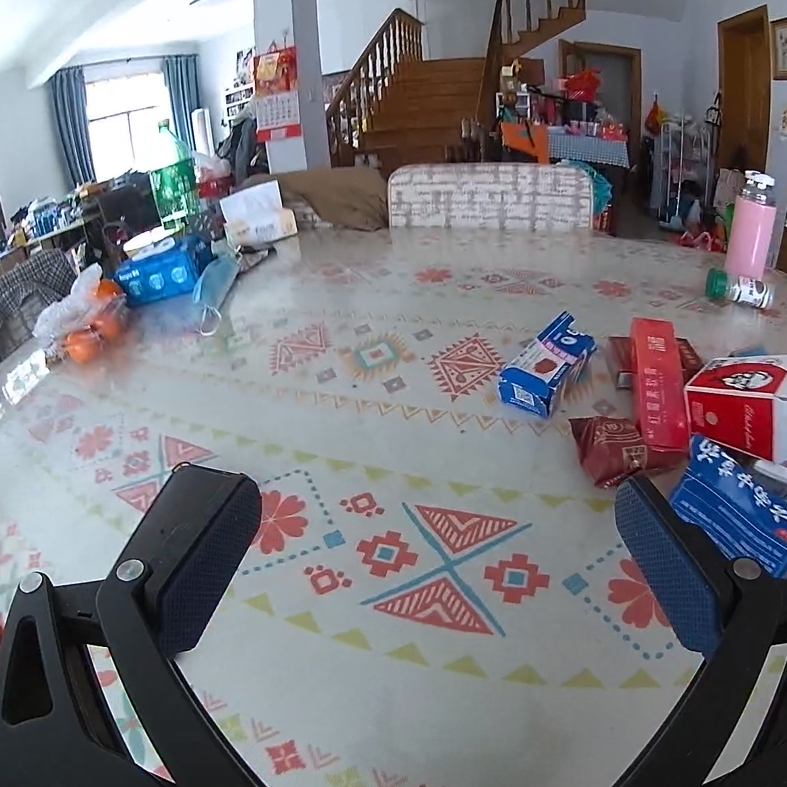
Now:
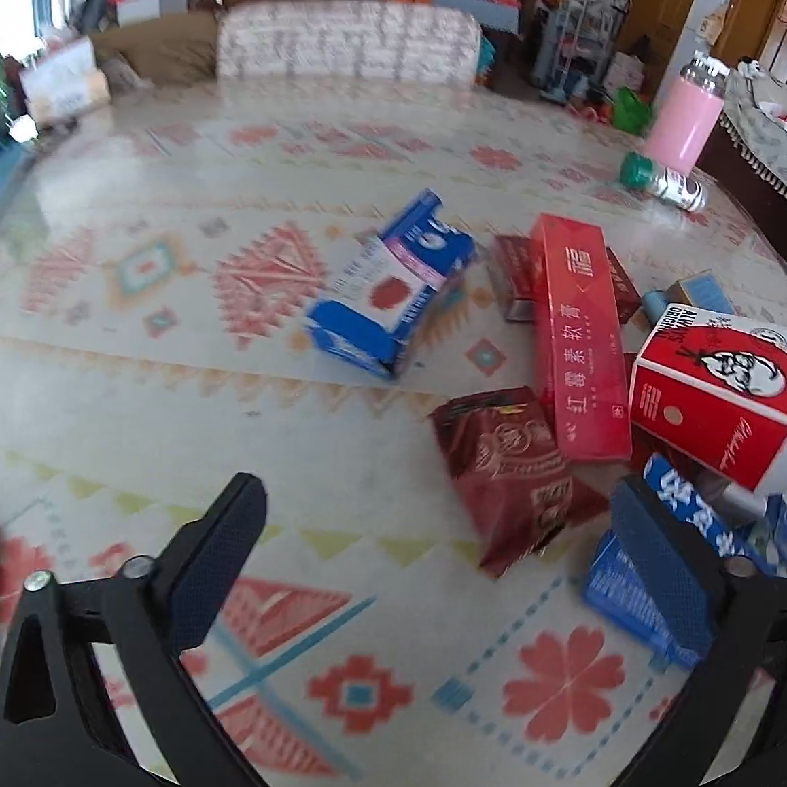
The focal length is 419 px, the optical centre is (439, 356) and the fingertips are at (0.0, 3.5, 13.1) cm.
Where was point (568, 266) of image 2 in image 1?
[649, 346]
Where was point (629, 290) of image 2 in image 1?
[697, 363]
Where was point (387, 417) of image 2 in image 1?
[544, 436]
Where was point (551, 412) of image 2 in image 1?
[639, 426]
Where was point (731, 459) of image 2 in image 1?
[751, 438]
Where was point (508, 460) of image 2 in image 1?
[610, 435]
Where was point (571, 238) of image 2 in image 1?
[651, 330]
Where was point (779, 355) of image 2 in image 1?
[773, 368]
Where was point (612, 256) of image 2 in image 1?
[686, 343]
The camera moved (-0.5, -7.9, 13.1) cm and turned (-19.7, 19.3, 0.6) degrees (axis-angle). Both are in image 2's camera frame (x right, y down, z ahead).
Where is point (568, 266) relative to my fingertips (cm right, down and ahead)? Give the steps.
Same point in image 1: (649, 346)
Lens distortion: too large to triangulate
Depth by eye ~ 20.8 cm
Right of the camera ~ 6.7 cm
Down from the camera ~ -4.7 cm
From the fingertips = (right, down, depth) - fingertips = (6.7, -4.7, 20.8) - (0.0, 3.5, 13.1) = (6.7, -8.2, 7.7) cm
Would the fingertips close on that exact spot? no
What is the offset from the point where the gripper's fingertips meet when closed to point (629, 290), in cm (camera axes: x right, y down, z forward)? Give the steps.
Same point in image 1: (697, 363)
Lens distortion: too large to triangulate
Depth by eye ~ 24.6 cm
Right of the camera ~ 12.1 cm
Down from the camera ~ -4.2 cm
From the fingertips = (right, down, depth) - fingertips = (12.1, -4.2, 24.6) - (0.0, 3.5, 13.1) = (12.1, -7.7, 11.5) cm
Would the fingertips close on that exact spot? no
